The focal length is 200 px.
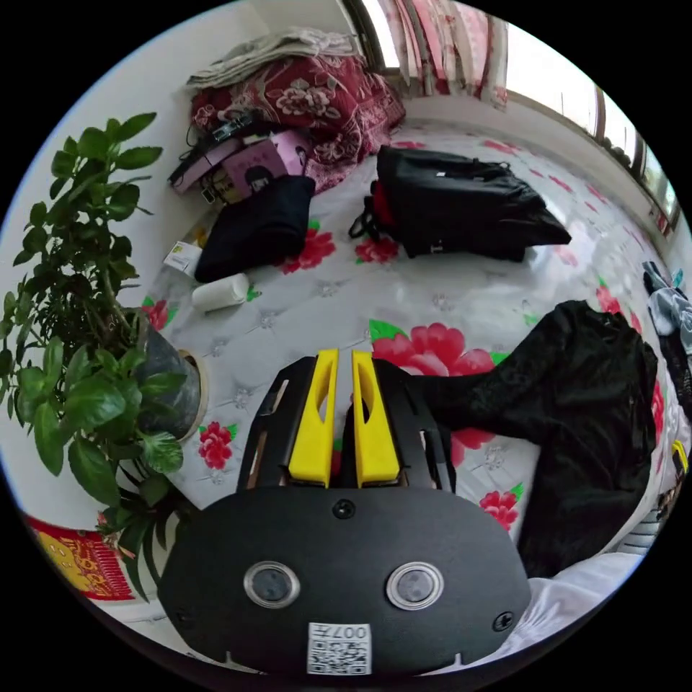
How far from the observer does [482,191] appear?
0.709 feet

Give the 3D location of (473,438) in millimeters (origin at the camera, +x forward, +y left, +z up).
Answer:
(219, -163, -112)

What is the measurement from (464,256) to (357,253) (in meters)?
0.203

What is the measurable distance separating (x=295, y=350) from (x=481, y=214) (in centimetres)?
37.6

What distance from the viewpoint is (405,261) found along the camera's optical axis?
33.3 centimetres

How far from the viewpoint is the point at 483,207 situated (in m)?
0.230

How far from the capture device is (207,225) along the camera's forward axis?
1.798 ft

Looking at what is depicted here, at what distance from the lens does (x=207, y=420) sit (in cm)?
30.7

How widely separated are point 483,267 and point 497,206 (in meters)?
0.113

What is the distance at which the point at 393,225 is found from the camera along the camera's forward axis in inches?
12.10

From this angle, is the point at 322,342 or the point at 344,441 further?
the point at 322,342

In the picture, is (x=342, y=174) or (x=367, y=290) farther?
(x=342, y=174)

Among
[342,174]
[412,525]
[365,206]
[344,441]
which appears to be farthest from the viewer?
[342,174]

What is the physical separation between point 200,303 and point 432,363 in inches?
18.49

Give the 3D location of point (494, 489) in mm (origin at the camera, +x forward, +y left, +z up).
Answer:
(187, -192, -181)

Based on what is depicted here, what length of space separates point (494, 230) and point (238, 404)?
52.2cm

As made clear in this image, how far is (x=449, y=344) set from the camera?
0.267m

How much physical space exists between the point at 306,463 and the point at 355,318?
26.6cm

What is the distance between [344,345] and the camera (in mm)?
299

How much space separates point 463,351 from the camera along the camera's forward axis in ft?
0.852

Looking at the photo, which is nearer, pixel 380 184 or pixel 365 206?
pixel 380 184

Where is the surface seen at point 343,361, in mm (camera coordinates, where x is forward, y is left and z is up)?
(284, 6, -14)

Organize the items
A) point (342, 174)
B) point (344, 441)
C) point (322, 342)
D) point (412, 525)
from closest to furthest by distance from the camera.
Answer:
1. point (412, 525)
2. point (344, 441)
3. point (322, 342)
4. point (342, 174)
